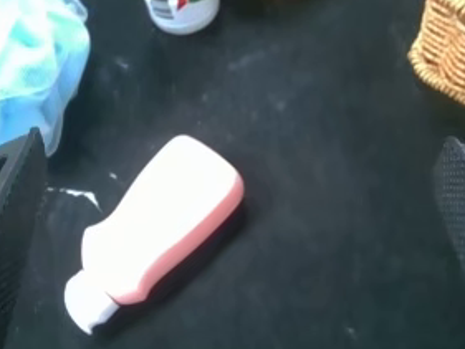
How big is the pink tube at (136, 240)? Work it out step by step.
Real size ~ 11.5 cm
Edges: (68, 309), (220, 157)
Apparent size = sqrt((220 - 68)**2 + (309 - 157)**2) = 215 px
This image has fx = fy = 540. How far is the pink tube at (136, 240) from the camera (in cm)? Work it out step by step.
Depth = focal length * real size / apparent size = 540 * 11.5 / 215 = 28.9 cm
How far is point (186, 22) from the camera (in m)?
0.370
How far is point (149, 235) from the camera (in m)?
0.285
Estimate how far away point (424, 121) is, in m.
0.308
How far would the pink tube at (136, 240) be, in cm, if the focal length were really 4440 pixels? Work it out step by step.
Depth = focal length * real size / apparent size = 4440 * 11.5 / 215 = 237.5 cm
